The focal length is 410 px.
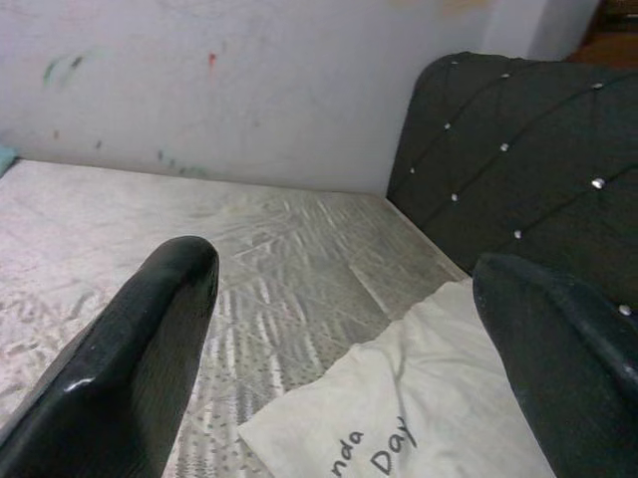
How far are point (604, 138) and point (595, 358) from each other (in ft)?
2.93

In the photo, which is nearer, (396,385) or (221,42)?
(396,385)

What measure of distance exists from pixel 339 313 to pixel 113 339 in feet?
2.59

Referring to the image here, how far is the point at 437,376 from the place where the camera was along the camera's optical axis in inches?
19.21

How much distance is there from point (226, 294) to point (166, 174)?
721 mm

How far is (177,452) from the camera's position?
19.50 inches

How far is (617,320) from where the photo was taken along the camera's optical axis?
67mm

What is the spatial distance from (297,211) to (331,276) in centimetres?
36.9

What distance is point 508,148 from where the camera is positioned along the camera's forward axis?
99.1 centimetres

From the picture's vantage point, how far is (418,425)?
17.01 inches

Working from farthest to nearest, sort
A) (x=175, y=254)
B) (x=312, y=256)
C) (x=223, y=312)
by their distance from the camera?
(x=312, y=256)
(x=223, y=312)
(x=175, y=254)

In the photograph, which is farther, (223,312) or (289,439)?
(223,312)

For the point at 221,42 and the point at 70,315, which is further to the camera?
the point at 221,42

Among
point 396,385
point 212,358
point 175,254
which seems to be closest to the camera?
point 175,254

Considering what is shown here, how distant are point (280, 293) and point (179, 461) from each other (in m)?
0.41

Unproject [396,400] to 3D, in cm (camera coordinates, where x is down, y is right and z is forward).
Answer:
(18.3, 8.0, 45.0)

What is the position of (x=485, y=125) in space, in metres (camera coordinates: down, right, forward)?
(-0.292, 0.427, 1.071)

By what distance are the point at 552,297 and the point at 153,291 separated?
73 millimetres

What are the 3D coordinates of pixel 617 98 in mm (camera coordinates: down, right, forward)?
(-267, 565, 783)

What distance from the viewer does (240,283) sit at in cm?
85.9

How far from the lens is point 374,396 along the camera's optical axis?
0.46 m

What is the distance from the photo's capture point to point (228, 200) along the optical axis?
125.2cm

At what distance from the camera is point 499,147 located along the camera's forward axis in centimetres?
102.0
